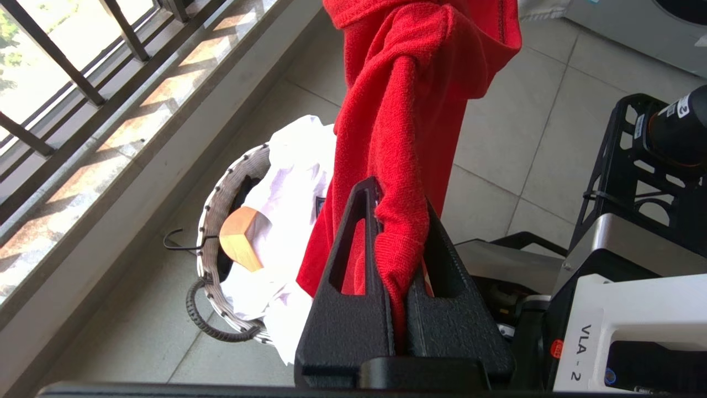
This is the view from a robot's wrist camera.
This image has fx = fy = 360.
Point x=263, y=258 appears at a camera distance of six hundred twenty-eight millimetres.
Point x=512, y=133 appears at a camera distance of one thousand one hundred eighty-four millimetres.
Point x=214, y=45 appears at a camera distance of eight hundred forty-five millimetres.
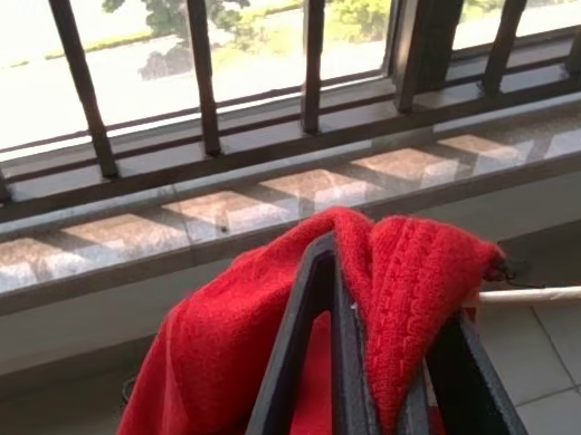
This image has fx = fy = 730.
Point x=129, y=339 appears at a camera distance of one thousand fifty-one millimetres.
Point x=367, y=49 appears at a camera distance of nine hundred ninety-seven millimetres.
Point x=518, y=191 appears at a camera distance of one thousand seventy-four millimetres.
